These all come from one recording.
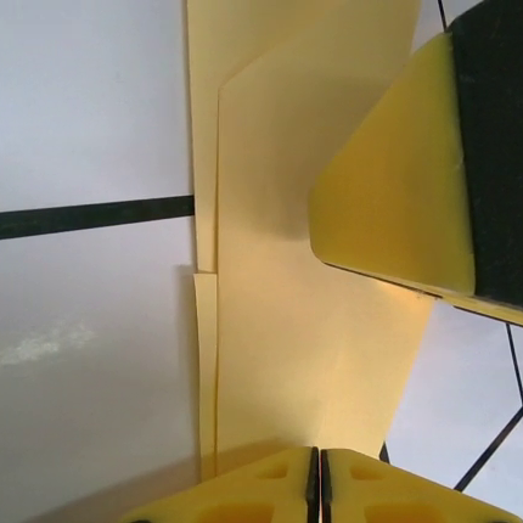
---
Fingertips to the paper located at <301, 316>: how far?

0.035 m

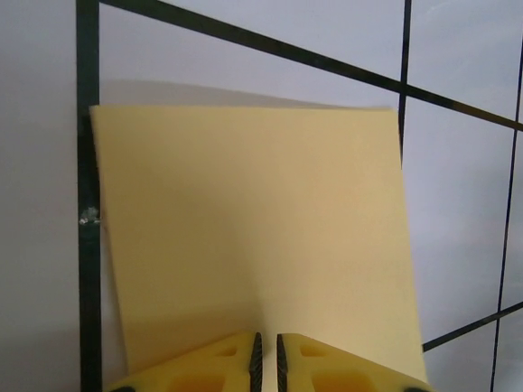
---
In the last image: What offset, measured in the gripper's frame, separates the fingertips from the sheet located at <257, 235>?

left by 0.003 m / up by 0.027 m / forward by 0.013 m

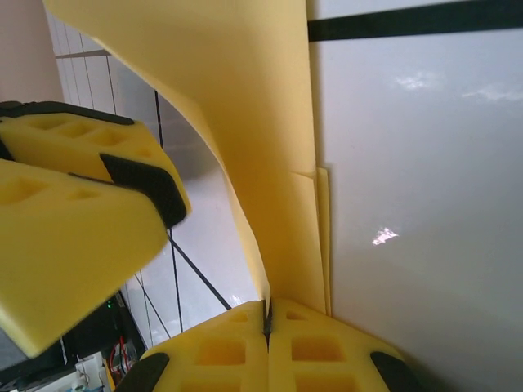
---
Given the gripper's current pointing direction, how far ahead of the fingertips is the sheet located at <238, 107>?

0.018 m

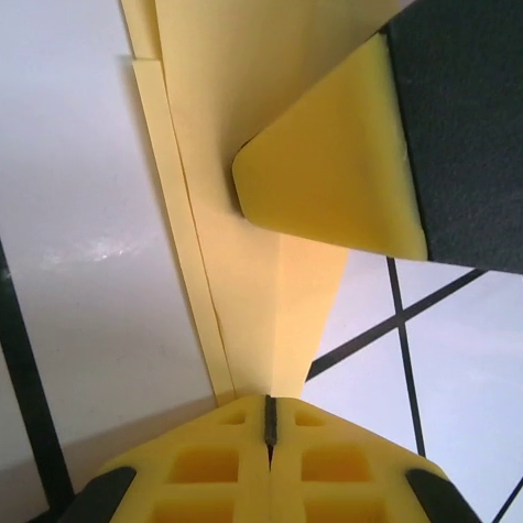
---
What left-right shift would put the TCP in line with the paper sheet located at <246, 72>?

left by 0.006 m

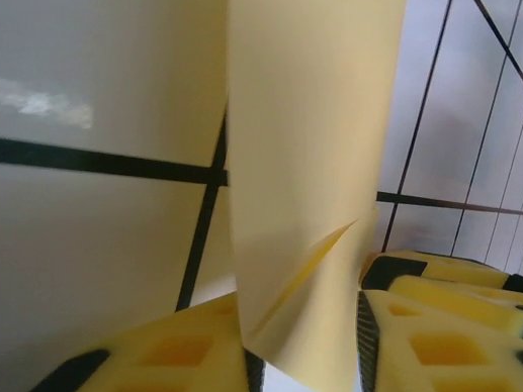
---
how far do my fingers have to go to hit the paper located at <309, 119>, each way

left by 0.001 m / up by 0.037 m / forward by 0.027 m

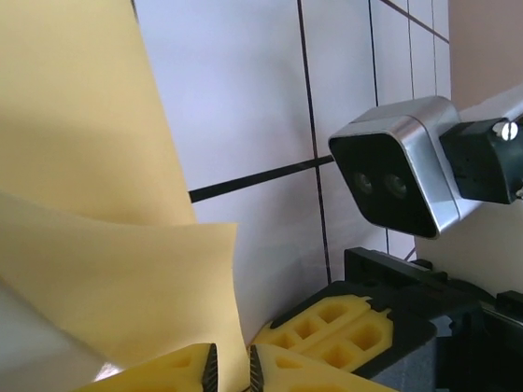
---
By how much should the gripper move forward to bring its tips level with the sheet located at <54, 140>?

0.016 m

